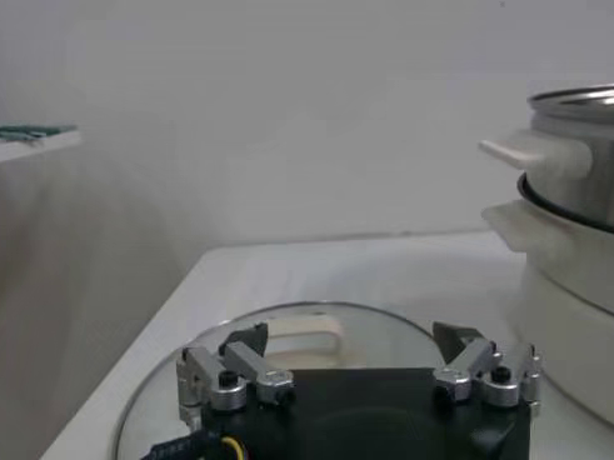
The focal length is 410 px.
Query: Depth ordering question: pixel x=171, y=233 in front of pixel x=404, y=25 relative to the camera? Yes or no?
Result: no
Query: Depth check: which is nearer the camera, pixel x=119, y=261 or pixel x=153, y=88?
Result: pixel x=153, y=88
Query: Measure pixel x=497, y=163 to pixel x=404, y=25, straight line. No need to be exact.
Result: about 240 mm
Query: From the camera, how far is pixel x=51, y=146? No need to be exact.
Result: about 496 mm
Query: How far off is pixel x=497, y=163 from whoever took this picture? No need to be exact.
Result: about 604 mm
